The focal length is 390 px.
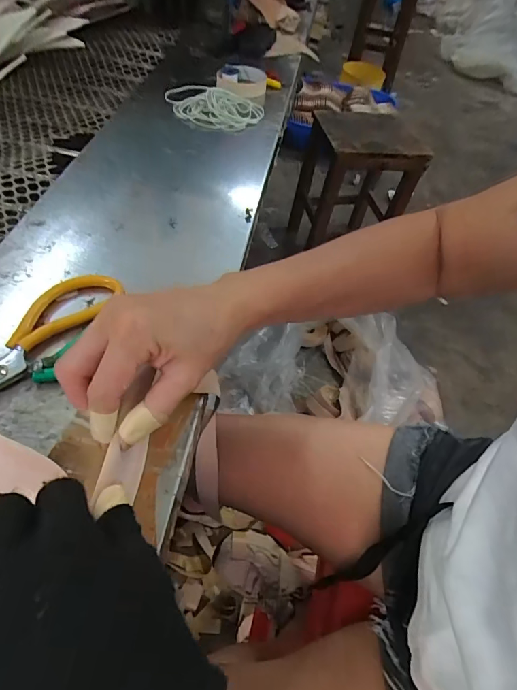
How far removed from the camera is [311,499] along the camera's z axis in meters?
0.41

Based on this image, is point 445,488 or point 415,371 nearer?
point 445,488

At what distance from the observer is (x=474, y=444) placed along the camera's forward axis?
0.42 m

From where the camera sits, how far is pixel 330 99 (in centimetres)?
183.3

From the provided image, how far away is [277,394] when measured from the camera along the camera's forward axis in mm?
1084

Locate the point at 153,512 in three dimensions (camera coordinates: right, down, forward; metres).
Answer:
(-0.070, 0.111, 0.260)

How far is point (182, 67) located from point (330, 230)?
0.99 meters

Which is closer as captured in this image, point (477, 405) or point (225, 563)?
point (225, 563)

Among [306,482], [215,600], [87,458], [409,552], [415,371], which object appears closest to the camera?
[87,458]

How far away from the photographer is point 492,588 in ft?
0.79

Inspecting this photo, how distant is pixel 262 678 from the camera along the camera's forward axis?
1.151 feet

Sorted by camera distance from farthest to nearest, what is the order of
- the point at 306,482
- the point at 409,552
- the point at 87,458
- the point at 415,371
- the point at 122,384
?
the point at 415,371, the point at 306,482, the point at 409,552, the point at 87,458, the point at 122,384

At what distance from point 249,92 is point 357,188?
1258 millimetres

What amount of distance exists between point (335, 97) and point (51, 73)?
1.56m

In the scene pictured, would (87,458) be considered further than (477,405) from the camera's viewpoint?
No

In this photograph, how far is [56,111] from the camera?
583mm

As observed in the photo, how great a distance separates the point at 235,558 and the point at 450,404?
87.0 centimetres

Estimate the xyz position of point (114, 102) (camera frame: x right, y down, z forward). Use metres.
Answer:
(-0.220, -0.371, 0.599)

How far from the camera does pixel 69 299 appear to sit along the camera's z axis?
1.158 feet

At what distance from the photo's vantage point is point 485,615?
24.2 centimetres

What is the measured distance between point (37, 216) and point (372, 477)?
1.464 feet

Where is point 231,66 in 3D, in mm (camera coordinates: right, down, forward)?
(-45, -468, 657)

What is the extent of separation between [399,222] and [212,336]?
0.618 ft
